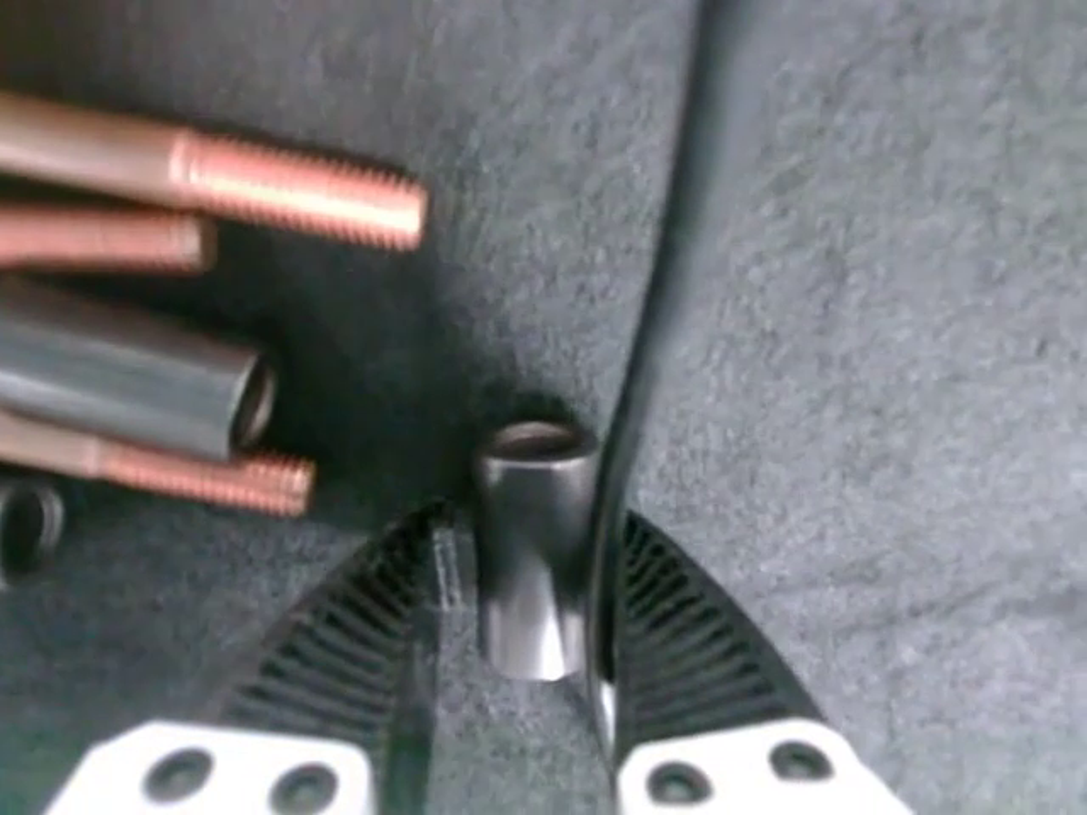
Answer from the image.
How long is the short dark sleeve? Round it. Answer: 4 cm.
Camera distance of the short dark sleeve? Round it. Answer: 11 cm.
